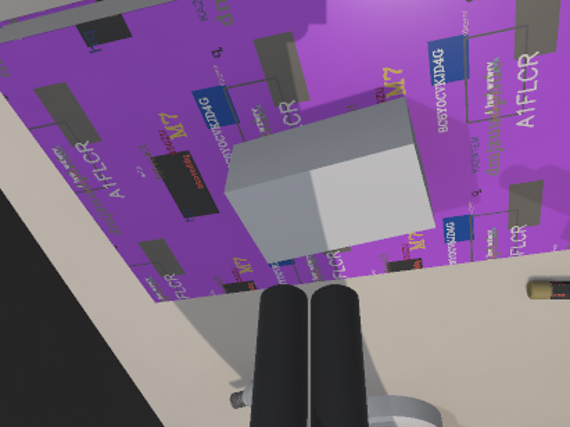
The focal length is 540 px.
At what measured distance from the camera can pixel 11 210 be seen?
2.739 ft

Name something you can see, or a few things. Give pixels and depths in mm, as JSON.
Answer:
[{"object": "book", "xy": [316, 53], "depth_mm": 193}, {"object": "block", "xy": [332, 183], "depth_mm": 197}]

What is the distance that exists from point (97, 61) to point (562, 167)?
18.8 centimetres

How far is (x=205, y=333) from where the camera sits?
0.366 metres

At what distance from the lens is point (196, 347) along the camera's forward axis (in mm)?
379

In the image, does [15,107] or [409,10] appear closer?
[409,10]

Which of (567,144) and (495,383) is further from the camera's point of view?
(495,383)

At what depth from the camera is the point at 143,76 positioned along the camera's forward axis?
20.4 cm

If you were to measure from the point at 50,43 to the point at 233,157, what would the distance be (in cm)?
7.6

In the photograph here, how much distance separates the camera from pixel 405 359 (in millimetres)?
377

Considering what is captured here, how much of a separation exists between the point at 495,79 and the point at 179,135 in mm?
123

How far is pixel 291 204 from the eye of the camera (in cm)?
20.5

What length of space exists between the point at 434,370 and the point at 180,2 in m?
0.309

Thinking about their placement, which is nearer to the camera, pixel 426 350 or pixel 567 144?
pixel 567 144

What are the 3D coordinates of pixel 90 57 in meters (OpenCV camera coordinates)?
(-0.070, -0.056, 0.200)

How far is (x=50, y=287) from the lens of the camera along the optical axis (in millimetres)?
920

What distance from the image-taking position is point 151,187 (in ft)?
0.796

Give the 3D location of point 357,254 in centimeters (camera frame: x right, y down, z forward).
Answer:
(3.6, 2.0, 26.6)
